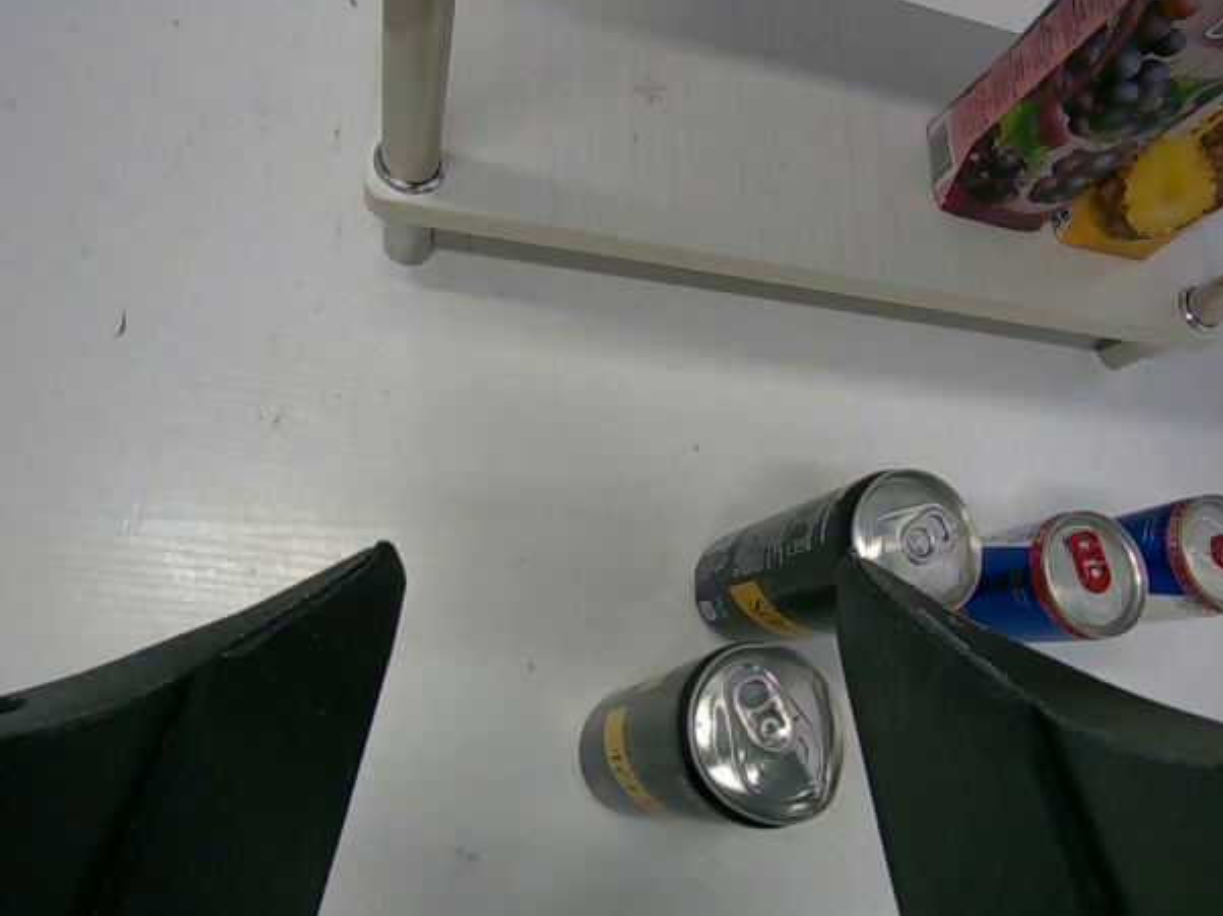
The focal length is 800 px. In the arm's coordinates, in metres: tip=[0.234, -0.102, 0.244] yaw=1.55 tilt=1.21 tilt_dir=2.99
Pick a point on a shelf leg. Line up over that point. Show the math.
Shelf leg: at (413, 86)
Spot straight below the gripper: (471, 662)
Offset right in the image ≈ -0.051 m
Offset up in the image ≈ 0.198 m
Image right, in the arm's axes = (cos(yaw), sin(yaw)) = (cos(1.55), sin(1.55)) = (0.021, 1.000)
Image up, in the arm's axes = (-sin(yaw), cos(yaw)) = (-1.000, 0.021)
Move = offset right × image right + offset up × image up = -0.051 × (0.021, 1.000) + 0.198 × (-1.000, 0.021) = (-0.199, -0.047) m
New position = tip + move = (0.234, -0.102) + (-0.199, -0.047) = (0.035, -0.149) m
Distance to move = √((-0.199)² + (-0.047)²) = 0.204 m
Lined up before the move (within 0.02 m)? 0.204 ≥ 0.02, so no
